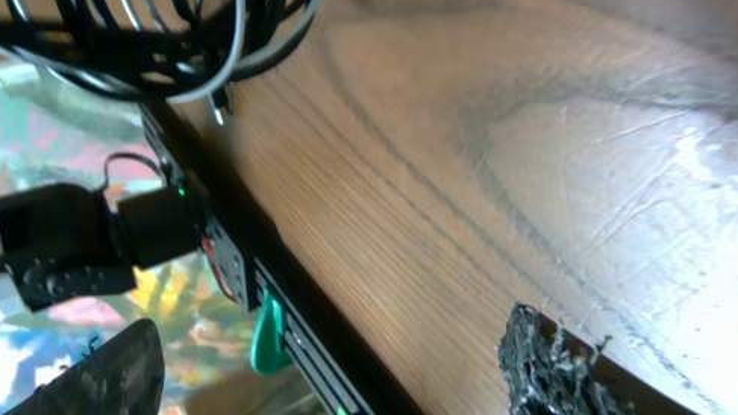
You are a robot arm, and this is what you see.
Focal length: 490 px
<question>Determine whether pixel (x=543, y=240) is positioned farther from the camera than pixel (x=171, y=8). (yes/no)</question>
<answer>no</answer>
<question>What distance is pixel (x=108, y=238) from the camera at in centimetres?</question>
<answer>roughly 36 cm</answer>
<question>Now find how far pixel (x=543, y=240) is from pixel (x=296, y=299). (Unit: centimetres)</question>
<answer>roughly 19 cm</answer>
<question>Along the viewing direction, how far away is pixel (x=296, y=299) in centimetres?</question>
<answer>roughly 32 cm</answer>
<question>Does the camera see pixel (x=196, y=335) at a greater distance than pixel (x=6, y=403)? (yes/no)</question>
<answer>yes</answer>
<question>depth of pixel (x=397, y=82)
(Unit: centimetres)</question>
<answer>roughly 19 cm</answer>
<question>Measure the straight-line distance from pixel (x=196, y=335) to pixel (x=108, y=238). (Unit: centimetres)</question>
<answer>roughly 111 cm</answer>
